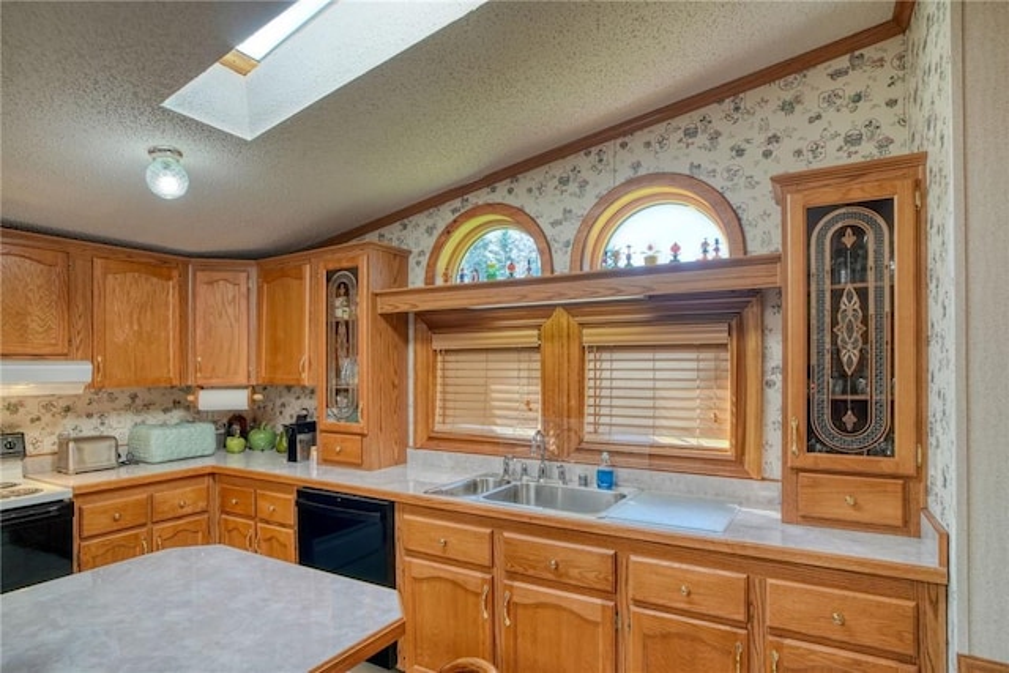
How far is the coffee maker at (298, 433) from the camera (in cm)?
350.4
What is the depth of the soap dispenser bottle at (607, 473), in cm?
270.3
